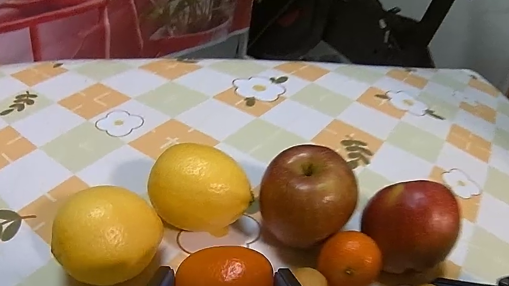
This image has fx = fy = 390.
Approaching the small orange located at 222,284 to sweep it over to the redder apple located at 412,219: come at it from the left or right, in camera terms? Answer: left
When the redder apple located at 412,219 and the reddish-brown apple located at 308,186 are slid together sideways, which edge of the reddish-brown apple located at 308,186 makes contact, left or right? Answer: right
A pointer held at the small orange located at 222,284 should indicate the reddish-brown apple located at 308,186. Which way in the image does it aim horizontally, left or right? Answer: right
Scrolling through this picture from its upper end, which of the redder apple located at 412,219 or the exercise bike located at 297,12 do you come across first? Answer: the exercise bike
